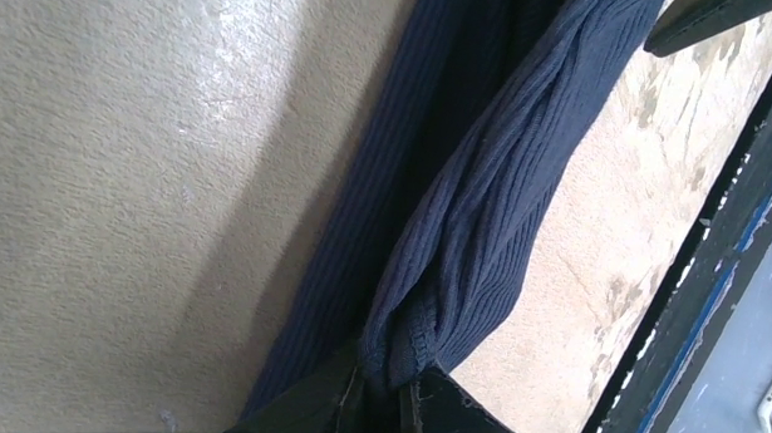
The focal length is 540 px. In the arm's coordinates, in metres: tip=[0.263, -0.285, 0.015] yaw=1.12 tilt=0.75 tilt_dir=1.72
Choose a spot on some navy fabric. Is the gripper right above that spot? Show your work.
Navy fabric: at (507, 67)
Spot straight below the gripper: (376, 318)
Gap right in the image ≈ 0.031 m
Gap up in the image ≈ 0.067 m
Image right, in the arm's axes = (cos(yaw), sin(yaw)) = (cos(1.12), sin(1.12)) = (0.436, 0.900)
Image up, in the arm's axes = (-sin(yaw), cos(yaw)) = (-0.900, 0.436)
Move = gap right × image right + gap up × image up = 0.031 × (0.436, 0.900) + 0.067 × (-0.900, 0.436) = (-0.047, 0.057) m
Target = tip + move = (0.263, -0.285) + (-0.047, 0.057) = (0.216, -0.228) m
Distance to move = √((-0.047)² + 0.057²) = 0.074 m
Lined up (within 0.02 m)? 0.074 ≥ 0.02, so no
